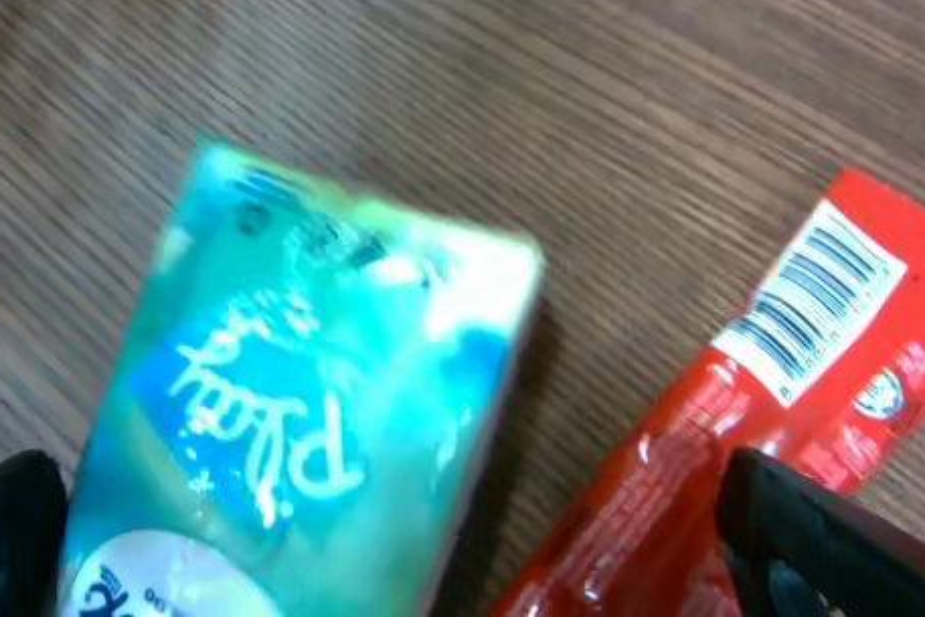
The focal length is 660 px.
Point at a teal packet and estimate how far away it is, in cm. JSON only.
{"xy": [320, 403], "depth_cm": 8.0}
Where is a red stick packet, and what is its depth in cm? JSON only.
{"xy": [755, 417], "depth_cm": 9.8}
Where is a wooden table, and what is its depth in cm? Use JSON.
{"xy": [654, 29], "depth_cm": 12.3}
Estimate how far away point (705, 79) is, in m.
0.120
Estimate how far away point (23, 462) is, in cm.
8.8
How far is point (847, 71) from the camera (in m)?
0.119
